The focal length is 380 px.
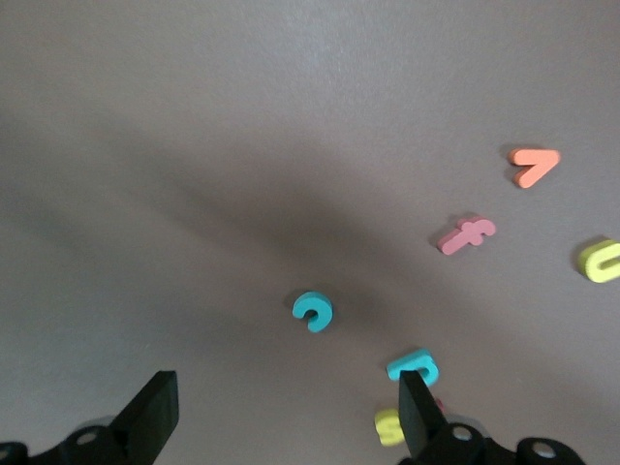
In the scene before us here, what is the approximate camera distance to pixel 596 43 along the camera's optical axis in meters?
0.193

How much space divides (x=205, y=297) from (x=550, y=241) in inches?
8.51

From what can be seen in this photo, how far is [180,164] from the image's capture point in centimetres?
21.0

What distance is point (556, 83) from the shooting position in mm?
199

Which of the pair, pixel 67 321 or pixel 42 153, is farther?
pixel 67 321

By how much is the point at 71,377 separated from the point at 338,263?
0.660ft

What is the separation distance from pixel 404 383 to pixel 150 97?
0.610 feet

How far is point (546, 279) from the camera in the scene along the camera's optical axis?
0.773 ft

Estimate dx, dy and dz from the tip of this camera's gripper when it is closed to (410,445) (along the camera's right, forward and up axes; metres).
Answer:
(0.045, -0.032, -0.012)

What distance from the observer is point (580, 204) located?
22.0 centimetres

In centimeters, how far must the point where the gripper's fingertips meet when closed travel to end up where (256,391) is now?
11.2

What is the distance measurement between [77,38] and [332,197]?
15.5cm

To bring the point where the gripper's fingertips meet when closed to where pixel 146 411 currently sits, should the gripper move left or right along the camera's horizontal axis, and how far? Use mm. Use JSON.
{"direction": "left", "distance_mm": 44}

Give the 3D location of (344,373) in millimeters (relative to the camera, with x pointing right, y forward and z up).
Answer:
(22, 257, -94)

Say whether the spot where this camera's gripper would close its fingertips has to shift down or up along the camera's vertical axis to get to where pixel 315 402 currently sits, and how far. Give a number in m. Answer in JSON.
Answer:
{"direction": "down", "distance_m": 0.055}

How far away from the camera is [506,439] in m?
0.278

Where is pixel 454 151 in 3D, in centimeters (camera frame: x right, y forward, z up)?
(7.9, 20.9, 4.8)

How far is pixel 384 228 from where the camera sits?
0.223m

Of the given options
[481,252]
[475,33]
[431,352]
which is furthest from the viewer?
[431,352]

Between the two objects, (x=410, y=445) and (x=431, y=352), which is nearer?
(x=410, y=445)

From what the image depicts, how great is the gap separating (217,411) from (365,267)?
0.492ft

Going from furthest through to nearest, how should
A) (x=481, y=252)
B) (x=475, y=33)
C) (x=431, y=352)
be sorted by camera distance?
(x=431, y=352)
(x=481, y=252)
(x=475, y=33)

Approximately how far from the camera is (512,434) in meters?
0.276

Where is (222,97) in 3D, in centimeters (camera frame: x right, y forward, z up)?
(-4.8, 19.9, 7.4)

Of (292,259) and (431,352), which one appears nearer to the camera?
(292,259)

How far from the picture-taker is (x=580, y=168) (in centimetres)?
21.3

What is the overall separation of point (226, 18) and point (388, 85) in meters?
0.089
